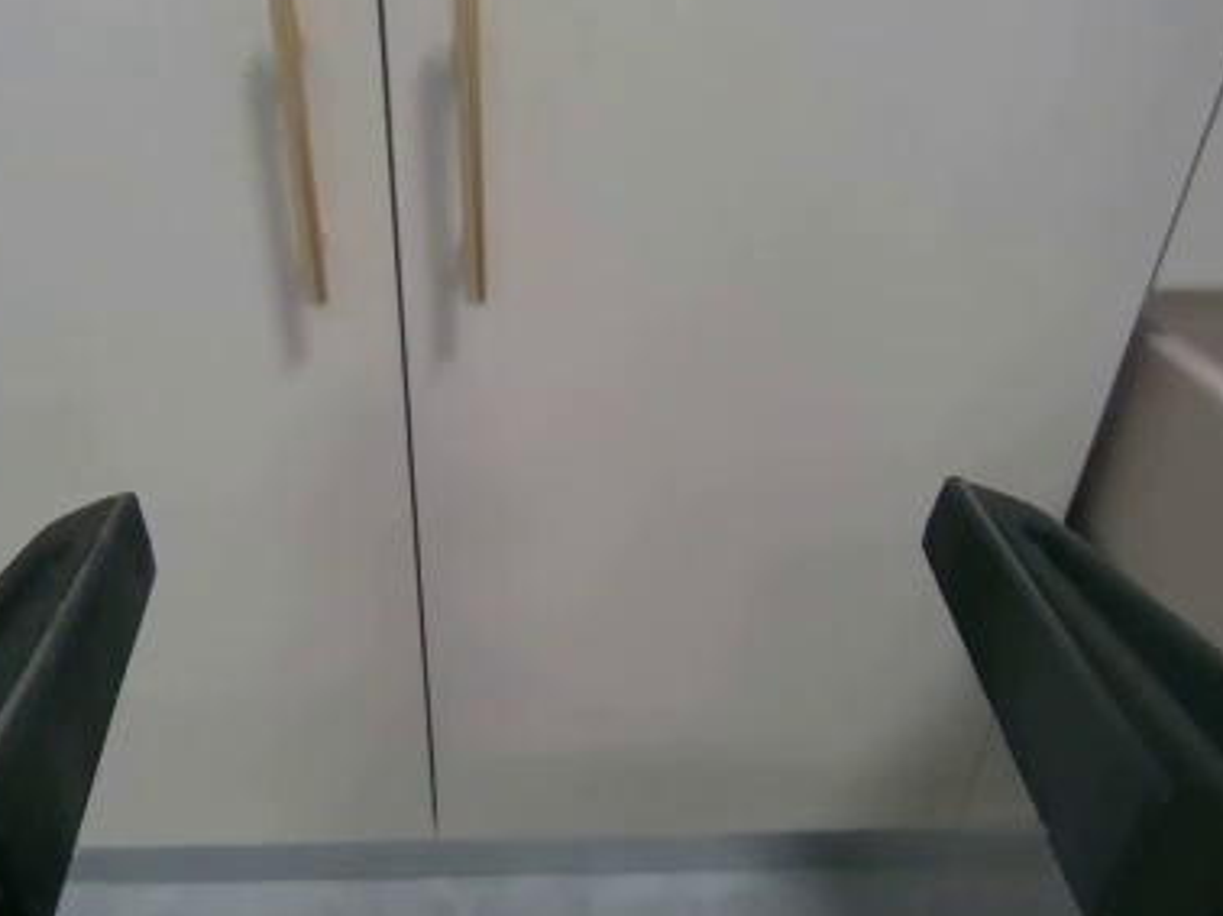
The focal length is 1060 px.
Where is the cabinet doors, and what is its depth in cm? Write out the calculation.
Pixel: (732, 360)
Endpoints: (412, 404), (1101, 404)
Apparent size = 1101 − 412 = 689 px
Physical size ≈ 39.9 cm
Distance from the camera = focal length × physical size ÷ apparent size = 1060 × 39.9 ÷ 689 = 61.4 cm
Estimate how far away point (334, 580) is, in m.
0.681
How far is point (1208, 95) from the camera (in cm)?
50.3
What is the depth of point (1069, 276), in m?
0.558
